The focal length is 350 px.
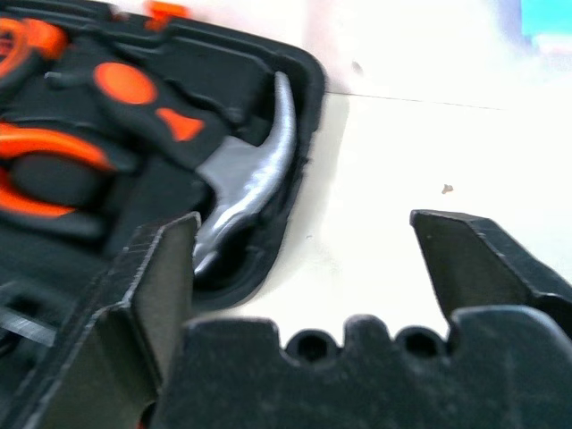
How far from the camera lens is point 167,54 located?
194 millimetres

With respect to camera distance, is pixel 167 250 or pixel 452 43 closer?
pixel 167 250

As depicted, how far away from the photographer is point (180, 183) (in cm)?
16.3

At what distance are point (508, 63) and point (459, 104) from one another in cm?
3.6

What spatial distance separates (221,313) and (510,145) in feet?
0.565

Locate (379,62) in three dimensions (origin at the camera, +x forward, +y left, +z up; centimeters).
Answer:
(20.5, -5.6, 8.8)

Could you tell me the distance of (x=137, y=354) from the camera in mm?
62

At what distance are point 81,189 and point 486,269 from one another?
0.166m

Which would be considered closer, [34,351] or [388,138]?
[34,351]

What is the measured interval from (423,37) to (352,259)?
0.142 m

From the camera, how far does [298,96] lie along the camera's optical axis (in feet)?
0.645

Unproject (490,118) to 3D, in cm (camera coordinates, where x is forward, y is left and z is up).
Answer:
(19.3, -11.4, 5.2)

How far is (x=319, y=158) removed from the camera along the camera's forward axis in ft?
0.619

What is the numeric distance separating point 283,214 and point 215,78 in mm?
81

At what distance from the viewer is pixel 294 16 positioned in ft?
0.737

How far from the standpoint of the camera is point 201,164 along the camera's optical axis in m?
0.164

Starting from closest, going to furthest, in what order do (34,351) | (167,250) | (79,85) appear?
(167,250)
(34,351)
(79,85)

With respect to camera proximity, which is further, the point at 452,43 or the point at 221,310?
the point at 452,43

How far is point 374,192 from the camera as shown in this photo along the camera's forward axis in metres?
0.180

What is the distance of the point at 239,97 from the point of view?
180mm

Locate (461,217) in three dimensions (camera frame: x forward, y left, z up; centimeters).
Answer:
(8.2, -4.2, -0.1)

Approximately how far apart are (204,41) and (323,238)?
128 millimetres

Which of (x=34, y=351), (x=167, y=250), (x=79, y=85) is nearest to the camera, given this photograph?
(x=167, y=250)
